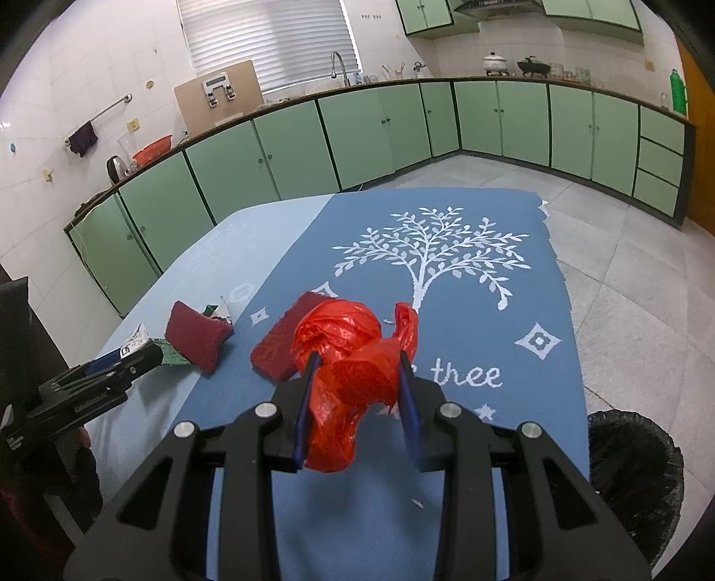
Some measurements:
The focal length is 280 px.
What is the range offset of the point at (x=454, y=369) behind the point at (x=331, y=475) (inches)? About 1.4 inches.
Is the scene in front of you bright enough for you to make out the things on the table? Yes, the room is lit well enough to make out the things on the table clearly.
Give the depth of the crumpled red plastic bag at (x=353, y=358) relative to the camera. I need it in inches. 3.9 inches or so.
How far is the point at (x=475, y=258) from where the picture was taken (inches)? Close to 9.7 inches.
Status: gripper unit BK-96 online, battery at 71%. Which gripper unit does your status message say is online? The status message says gripper unit BK-96 is online.
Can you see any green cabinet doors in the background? Yes, there are green cabinet doors along the curved counter.
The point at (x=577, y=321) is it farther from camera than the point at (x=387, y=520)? yes
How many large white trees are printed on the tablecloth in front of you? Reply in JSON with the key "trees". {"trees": 1}
